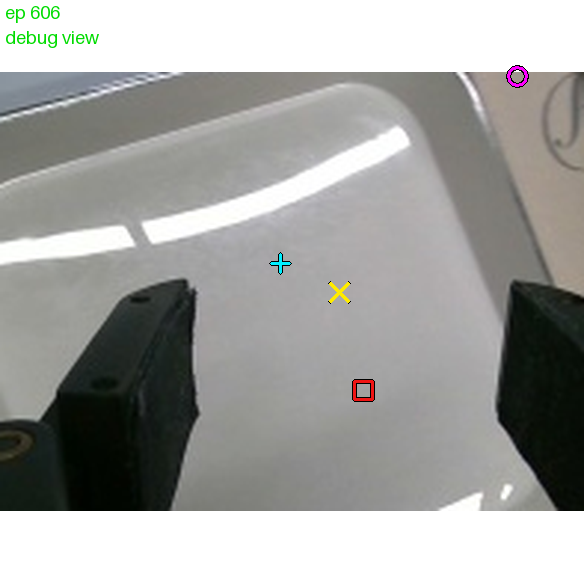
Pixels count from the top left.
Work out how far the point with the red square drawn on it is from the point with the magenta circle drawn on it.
0.112 meters.

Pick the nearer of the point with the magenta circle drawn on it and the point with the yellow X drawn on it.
The point with the yellow X drawn on it.

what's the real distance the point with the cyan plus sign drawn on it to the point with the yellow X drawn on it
0.019 meters.

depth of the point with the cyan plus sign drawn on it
0.174 meters.

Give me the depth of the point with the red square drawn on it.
0.176 meters.

